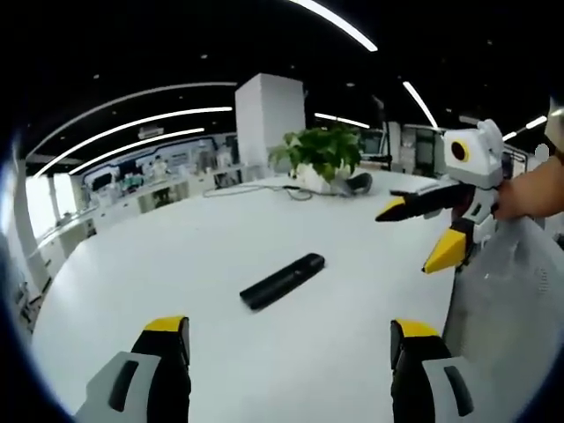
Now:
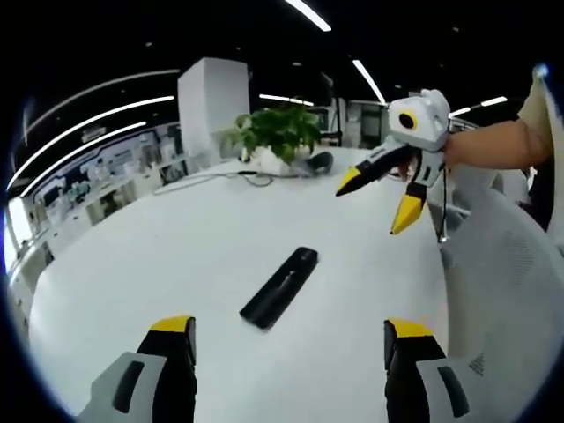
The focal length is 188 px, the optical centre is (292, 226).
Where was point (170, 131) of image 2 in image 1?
[228, 141]
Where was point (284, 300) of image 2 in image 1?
[280, 292]
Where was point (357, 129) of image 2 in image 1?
[411, 155]
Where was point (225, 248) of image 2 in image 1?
[250, 246]
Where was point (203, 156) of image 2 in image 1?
[258, 168]
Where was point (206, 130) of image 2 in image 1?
[263, 144]
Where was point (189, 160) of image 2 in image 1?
[244, 170]
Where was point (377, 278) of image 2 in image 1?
[375, 292]
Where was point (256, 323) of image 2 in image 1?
[250, 305]
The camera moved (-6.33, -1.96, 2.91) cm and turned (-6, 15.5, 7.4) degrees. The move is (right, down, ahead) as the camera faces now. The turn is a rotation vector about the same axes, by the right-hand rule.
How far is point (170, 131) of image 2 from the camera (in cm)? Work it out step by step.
In image 1: (228, 141)
Lens distortion: too large to triangulate
Estimated depth ≈ 311.2 cm
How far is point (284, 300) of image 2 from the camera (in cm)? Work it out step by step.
In image 1: (280, 292)
Lens distortion: small
Without the rotation = (280, 292) rotated by (6, -15.5, -7.4) degrees = (236, 278)
Disparity in x = 236 − 284 = -48 px
Pixels from centre = 236 − 292 = -56 px
Depth = (focal length × move right − pixels from centre × move ahead) / disparity = (188 × (-6.33) − (-56) × 2.91) / (-48) = (-1190.04 − (-162.96)) / (-48) = -1027.08 / (-48) = 21.4 cm
